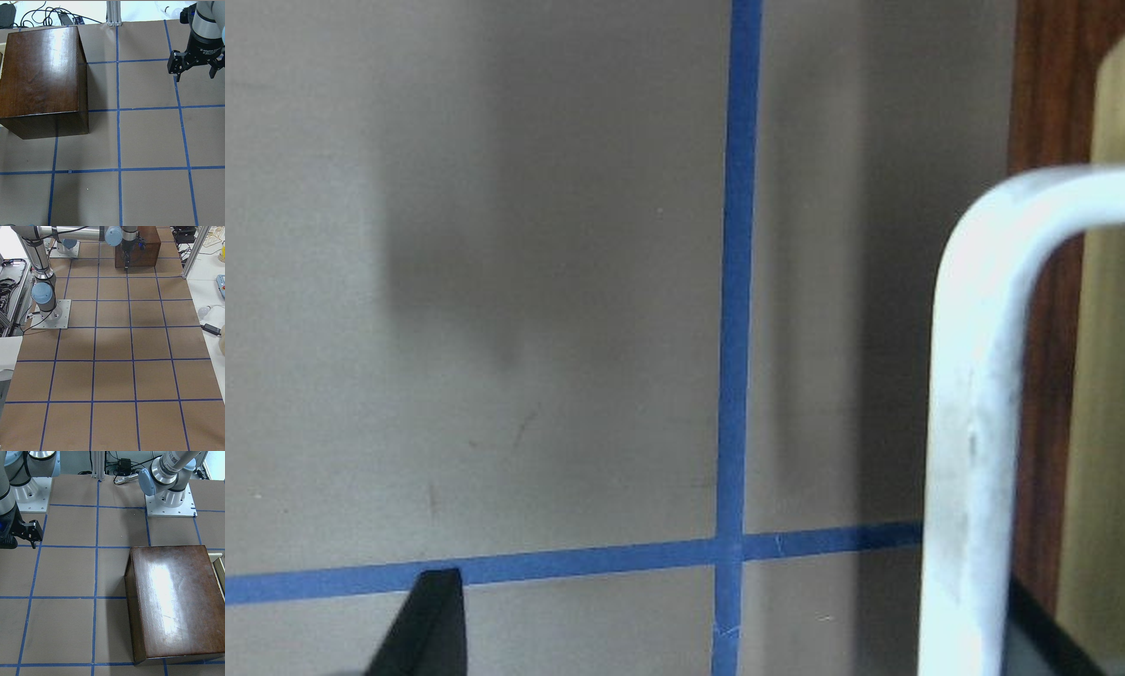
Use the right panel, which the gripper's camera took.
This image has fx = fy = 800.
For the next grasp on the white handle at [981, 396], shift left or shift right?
Right
